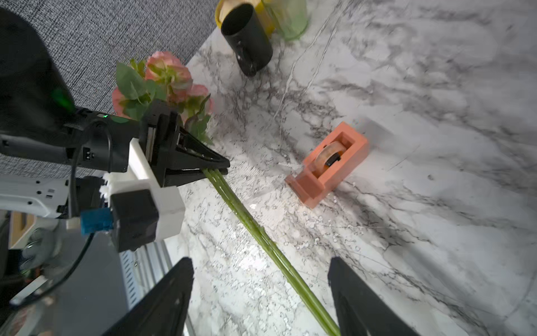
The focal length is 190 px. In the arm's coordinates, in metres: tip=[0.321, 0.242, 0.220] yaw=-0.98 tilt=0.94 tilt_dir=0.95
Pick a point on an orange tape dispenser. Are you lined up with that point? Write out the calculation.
Orange tape dispenser: pixel (328, 162)
Spot straight below the gripper: (324, 255)
Gap right in the picture ≈ 0.025 m
Gap up in the picture ≈ 0.109 m
Picture right, in the arm's axes = (cos(yaw), sin(yaw)) = (cos(-0.98), sin(-0.98)) = (0.557, -0.830)
Picture up, in the arm's axes = (-sin(yaw), cos(yaw)) = (0.830, 0.557)
Move = gap right * picture right + gap up * picture up = 0.025 * (0.557, -0.830) + 0.109 * (0.830, 0.557) = (0.104, 0.040) m
Goal = tip + move = (0.321, 0.242) + (0.104, 0.040) = (0.425, 0.282) m
Distance to move = sqrt(0.104^2 + 0.040^2) = 0.111 m
Lined up (within 0.02 m)? 0.111 >= 0.02, so no
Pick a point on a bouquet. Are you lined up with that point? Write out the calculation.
Bouquet: pixel (167, 77)
Spot straight below the gripper: (324, 255)
Gap right in the picture ≈ -0.196 m
Gap up in the picture ≈ 0.246 m
Picture right, in the arm's axes = (cos(yaw), sin(yaw)) = (cos(-0.98), sin(-0.98)) = (0.557, -0.830)
Picture up, in the arm's axes = (-sin(yaw), cos(yaw)) = (0.830, 0.557)
Move = gap right * picture right + gap up * picture up = -0.196 * (0.557, -0.830) + 0.246 * (0.830, 0.557) = (0.095, 0.300) m
Goal = tip + move = (0.321, 0.242) + (0.095, 0.300) = (0.416, 0.542) m
Distance to move = sqrt(0.095^2 + 0.300^2) = 0.315 m
Lined up (within 0.02 m)? 0.315 >= 0.02, so no
